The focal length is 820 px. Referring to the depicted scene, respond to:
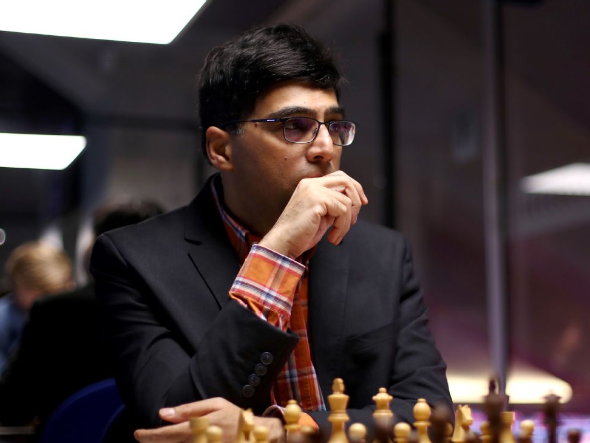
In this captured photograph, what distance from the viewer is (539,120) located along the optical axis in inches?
193

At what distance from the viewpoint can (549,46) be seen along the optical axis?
4764 mm

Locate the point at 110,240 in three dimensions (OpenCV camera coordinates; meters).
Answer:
(-0.35, 0.04, 1.56)

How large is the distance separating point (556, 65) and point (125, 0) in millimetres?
2944

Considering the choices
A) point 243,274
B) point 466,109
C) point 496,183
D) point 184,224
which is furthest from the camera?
point 466,109

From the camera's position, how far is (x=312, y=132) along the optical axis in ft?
4.94

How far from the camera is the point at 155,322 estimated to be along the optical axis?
4.90 feet

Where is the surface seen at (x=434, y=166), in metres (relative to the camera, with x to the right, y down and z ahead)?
(1.08, -0.43, 6.25)

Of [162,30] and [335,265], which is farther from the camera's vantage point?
[162,30]

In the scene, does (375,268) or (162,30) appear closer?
(375,268)

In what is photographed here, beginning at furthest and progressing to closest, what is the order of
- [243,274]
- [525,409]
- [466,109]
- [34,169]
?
[34,169] → [466,109] → [525,409] → [243,274]

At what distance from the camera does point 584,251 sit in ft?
15.0

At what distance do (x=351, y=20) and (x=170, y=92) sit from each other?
7.55 feet

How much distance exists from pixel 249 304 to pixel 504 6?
4024 mm

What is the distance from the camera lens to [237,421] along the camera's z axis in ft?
3.96

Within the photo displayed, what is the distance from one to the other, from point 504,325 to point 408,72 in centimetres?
212

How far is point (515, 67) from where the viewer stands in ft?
16.2

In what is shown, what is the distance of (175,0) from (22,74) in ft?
16.8

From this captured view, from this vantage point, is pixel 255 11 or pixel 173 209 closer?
pixel 173 209

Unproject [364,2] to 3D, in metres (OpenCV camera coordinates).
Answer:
(0.48, -1.51, 5.62)

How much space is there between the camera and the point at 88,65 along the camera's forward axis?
7.13 m

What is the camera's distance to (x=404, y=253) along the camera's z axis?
1739 mm

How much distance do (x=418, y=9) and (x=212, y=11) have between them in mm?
1480
